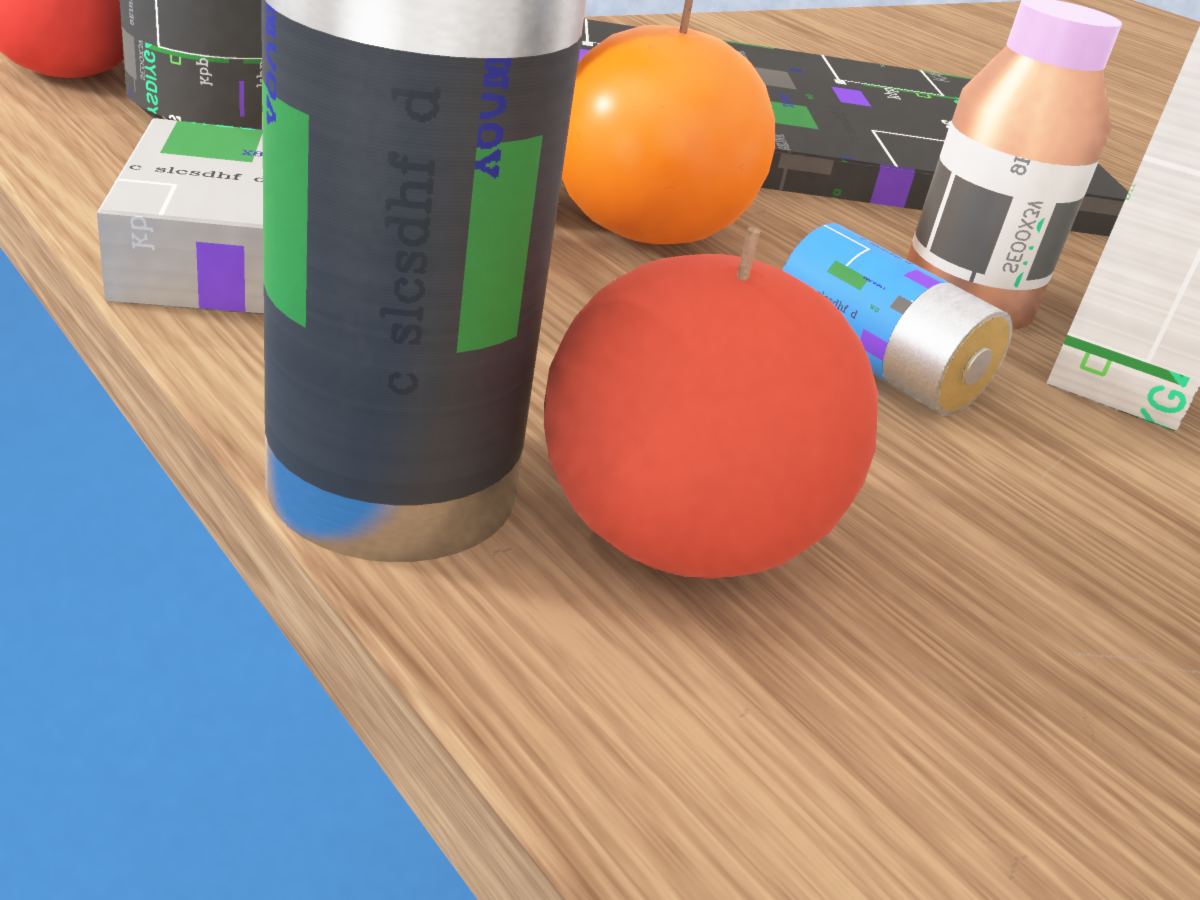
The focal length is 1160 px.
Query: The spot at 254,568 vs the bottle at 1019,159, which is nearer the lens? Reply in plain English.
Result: the spot at 254,568
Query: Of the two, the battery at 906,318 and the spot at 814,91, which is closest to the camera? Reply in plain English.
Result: That's the battery at 906,318.
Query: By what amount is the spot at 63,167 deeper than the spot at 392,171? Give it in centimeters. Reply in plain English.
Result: The spot at 63,167 sits 18.2 centimeters further back.
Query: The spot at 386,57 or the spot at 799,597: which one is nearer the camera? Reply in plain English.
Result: I'd say the spot at 386,57.
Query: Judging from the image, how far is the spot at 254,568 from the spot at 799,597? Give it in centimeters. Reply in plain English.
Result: They're about 12.2 centimeters apart.
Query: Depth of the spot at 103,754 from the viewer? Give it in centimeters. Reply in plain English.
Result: Roughly 111.7 centimeters.
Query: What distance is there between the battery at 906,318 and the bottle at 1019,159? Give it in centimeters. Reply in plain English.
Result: Straight line: 7.5 centimeters.
